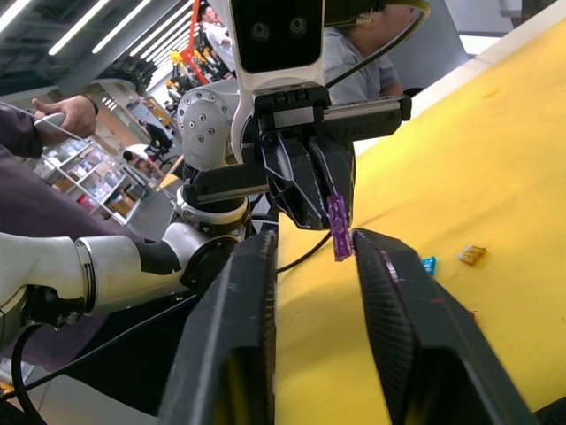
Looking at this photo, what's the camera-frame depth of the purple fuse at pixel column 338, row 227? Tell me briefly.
Somewhere near 10.0 centimeters.
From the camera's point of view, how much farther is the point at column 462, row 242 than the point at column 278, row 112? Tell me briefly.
Approximately 13.8 centimeters.
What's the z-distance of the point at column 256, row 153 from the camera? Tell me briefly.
Somewhere near 17.8 centimeters.
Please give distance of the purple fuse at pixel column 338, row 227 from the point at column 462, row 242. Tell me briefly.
Close to 24.6 centimeters.
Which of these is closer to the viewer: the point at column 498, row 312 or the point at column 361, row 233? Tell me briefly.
the point at column 361, row 233
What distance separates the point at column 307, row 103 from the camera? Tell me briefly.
16.4 centimeters.
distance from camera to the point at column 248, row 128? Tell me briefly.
Around 17.7 centimeters.
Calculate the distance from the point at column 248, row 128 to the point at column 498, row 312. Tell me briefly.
Somewhere around 20.9 centimeters.
